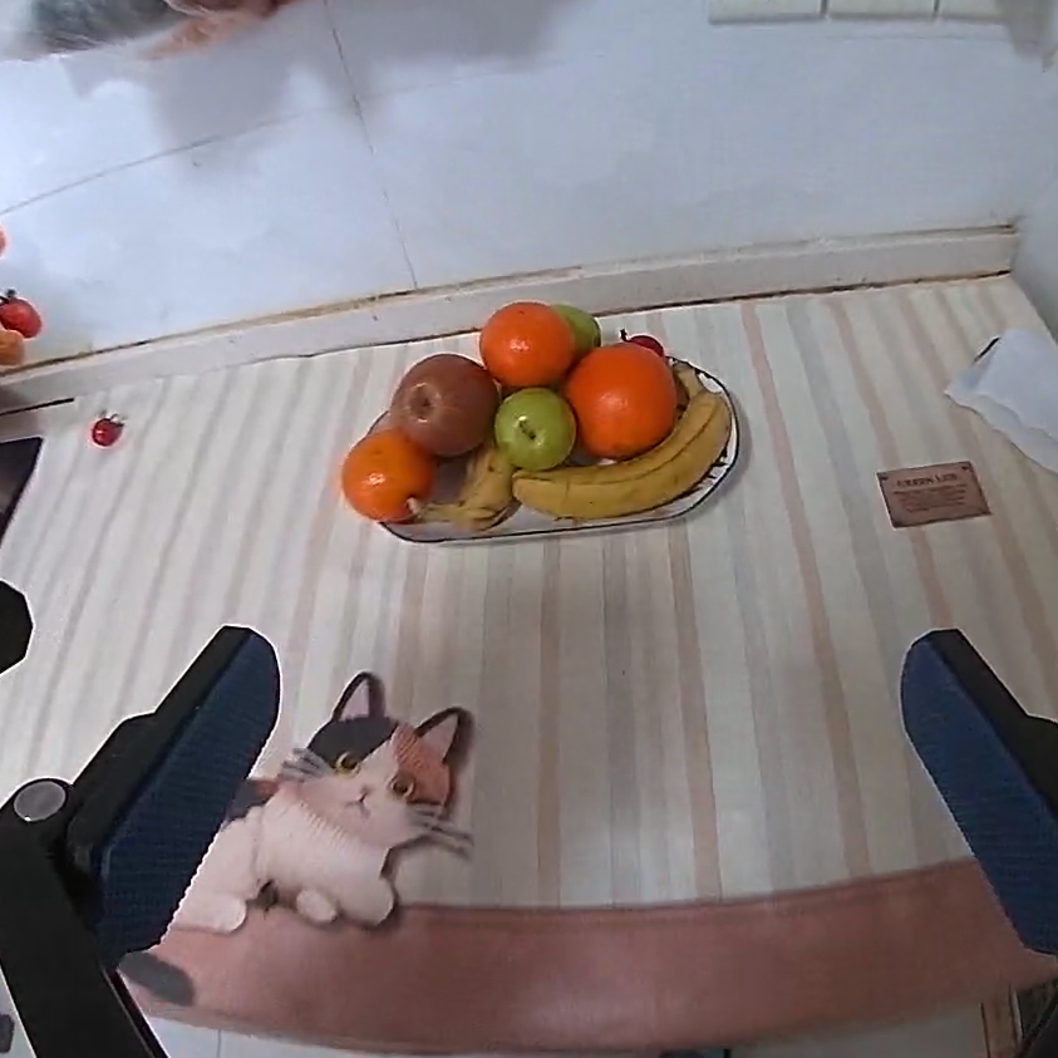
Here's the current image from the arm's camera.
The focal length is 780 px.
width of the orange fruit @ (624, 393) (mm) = 70
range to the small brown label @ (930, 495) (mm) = 499
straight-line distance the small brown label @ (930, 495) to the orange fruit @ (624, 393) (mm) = 224
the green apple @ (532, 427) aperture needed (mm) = 51
